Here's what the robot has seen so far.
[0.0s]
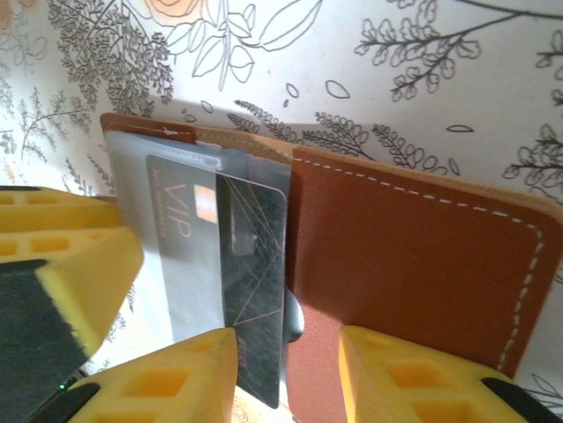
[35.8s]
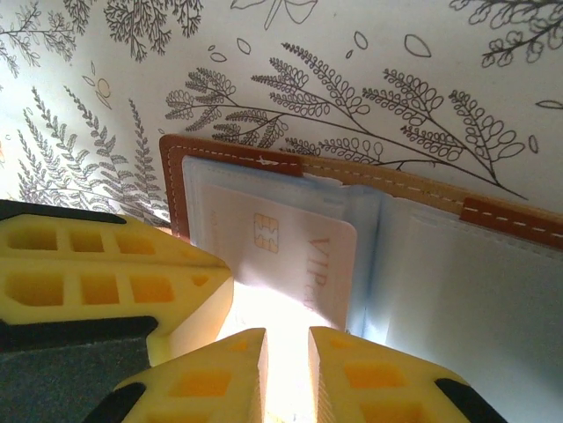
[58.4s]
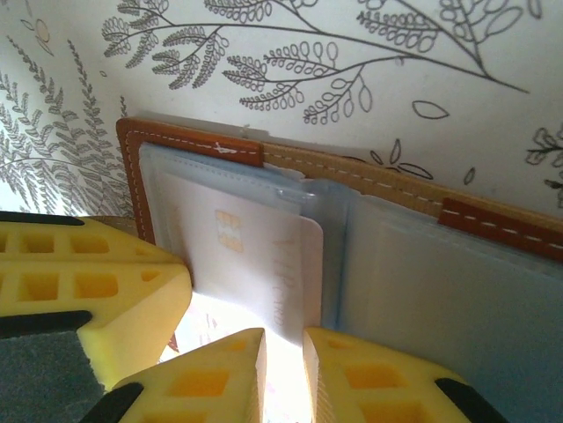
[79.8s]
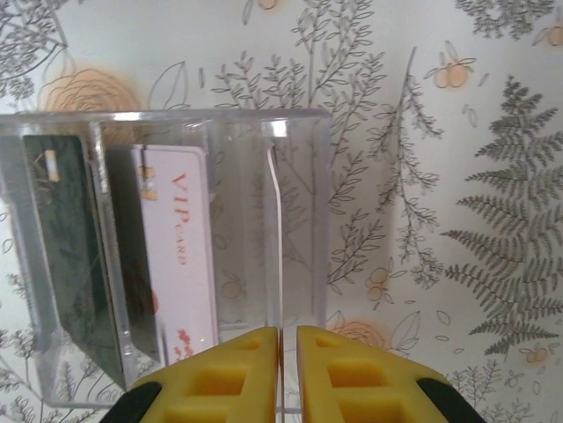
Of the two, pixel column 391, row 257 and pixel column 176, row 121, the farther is pixel column 391, row 257.
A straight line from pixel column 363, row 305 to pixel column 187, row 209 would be 118 mm long.
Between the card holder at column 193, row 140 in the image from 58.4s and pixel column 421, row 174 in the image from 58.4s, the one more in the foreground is pixel column 421, row 174 in the image from 58.4s.
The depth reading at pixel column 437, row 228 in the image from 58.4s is 64 mm.
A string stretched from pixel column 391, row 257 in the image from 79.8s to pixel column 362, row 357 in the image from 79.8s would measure 116 mm.
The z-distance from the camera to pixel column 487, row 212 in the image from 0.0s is 66 mm.
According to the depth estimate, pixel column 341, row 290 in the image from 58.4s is 82 mm from the camera.
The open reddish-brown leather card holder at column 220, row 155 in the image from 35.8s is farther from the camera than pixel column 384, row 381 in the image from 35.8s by 43 mm.
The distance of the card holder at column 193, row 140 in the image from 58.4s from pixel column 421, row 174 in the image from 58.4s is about 60 mm.
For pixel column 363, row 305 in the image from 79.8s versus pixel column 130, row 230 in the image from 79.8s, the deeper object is pixel column 363, row 305 in the image from 79.8s.
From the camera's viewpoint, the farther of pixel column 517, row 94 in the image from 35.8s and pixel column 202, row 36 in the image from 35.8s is pixel column 202, row 36 in the image from 35.8s.
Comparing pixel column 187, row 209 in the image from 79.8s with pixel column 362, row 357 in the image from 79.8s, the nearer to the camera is pixel column 362, row 357 in the image from 79.8s.
